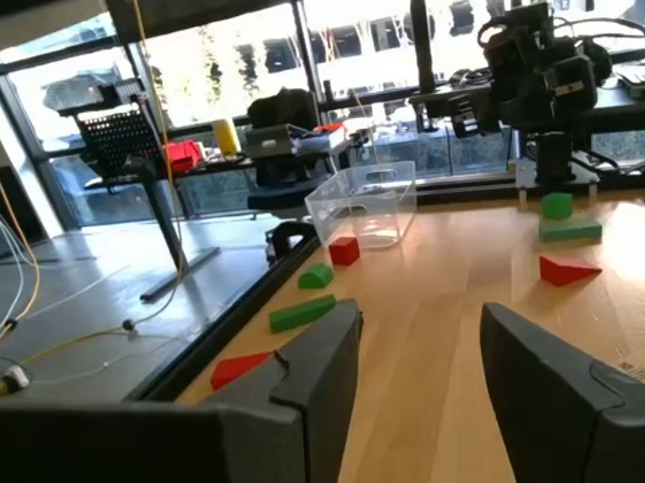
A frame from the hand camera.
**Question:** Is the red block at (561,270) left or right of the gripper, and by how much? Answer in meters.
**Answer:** Right by 0.180 meters.

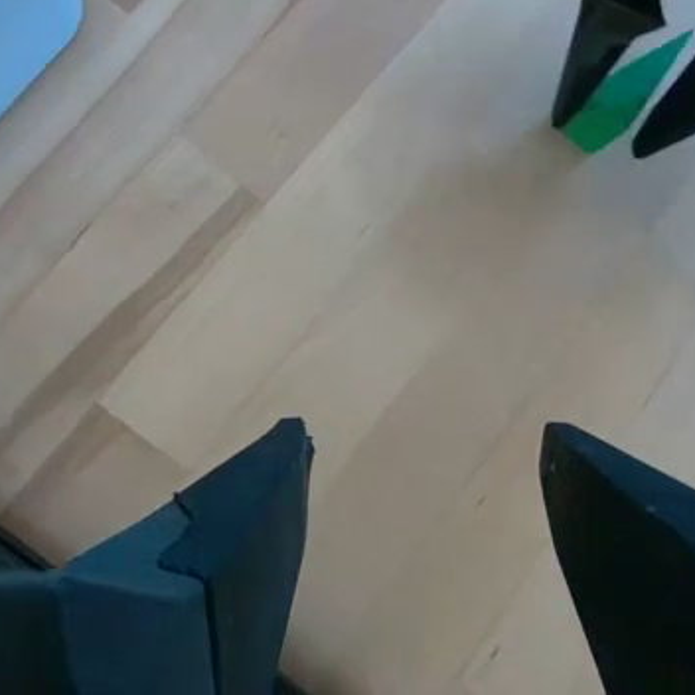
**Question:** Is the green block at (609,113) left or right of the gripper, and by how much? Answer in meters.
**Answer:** Right by 0.090 meters.

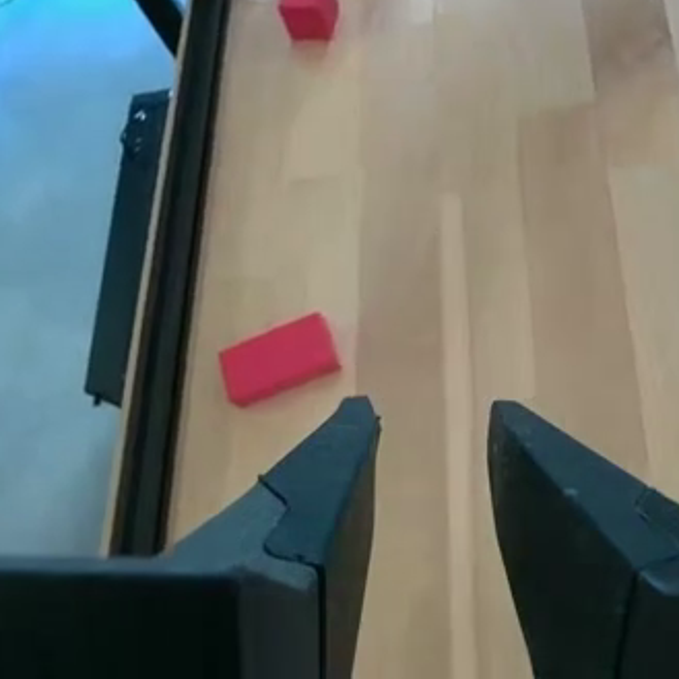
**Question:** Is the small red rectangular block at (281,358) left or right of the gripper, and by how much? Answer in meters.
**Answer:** Left by 0.060 meters.

